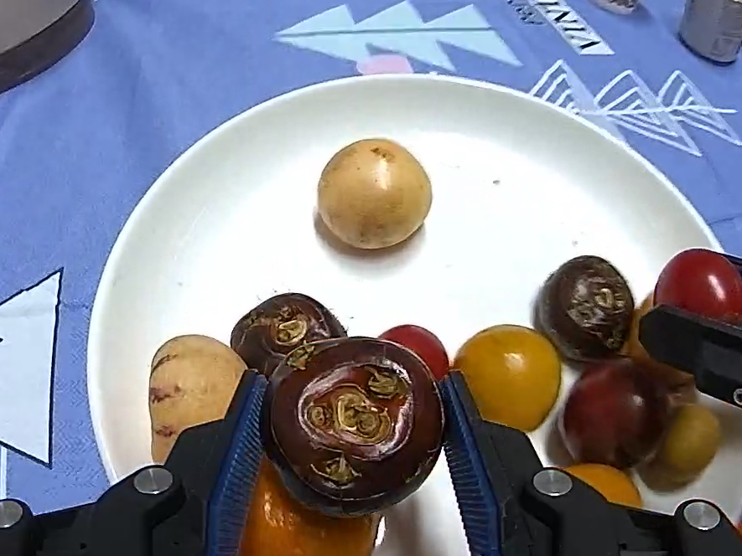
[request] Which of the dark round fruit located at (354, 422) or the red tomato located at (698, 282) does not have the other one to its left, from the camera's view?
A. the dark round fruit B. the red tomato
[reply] A.
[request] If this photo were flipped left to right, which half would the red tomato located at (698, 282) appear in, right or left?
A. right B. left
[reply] B.
